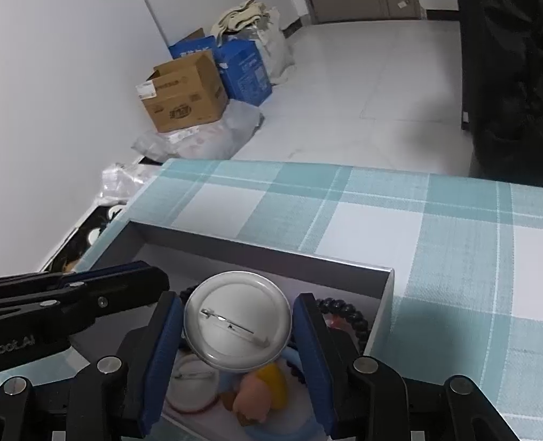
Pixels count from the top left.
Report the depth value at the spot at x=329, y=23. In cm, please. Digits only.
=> 210.3
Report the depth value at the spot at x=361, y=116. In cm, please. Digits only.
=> 113.4
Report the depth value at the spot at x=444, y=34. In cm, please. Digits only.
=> 153.4
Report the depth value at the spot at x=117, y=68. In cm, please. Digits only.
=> 102.3
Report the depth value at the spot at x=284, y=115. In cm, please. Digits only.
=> 127.0
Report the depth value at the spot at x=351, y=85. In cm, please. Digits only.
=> 131.7
